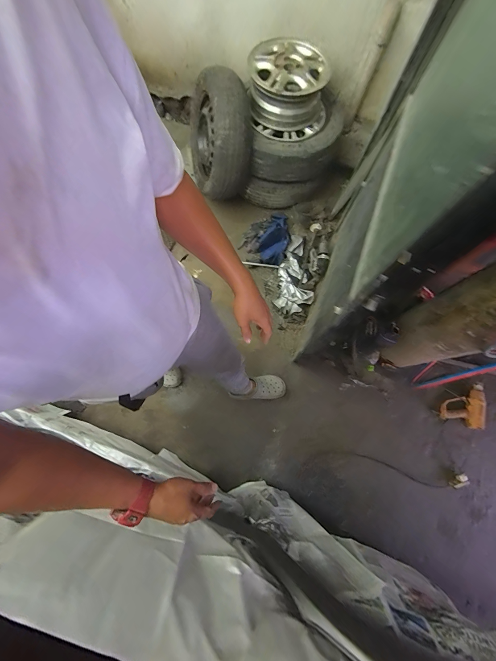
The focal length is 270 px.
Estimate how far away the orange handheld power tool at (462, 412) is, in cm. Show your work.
Edge pixels: (439, 406), (486, 406)
Actual size parallel to the image plane ≈ 24.0 cm
Size in the image = 486 - 439 = 47 px
Distance = focal length × actual size / size in the image = 270 × 24.0 / 47 = 137.9 cm
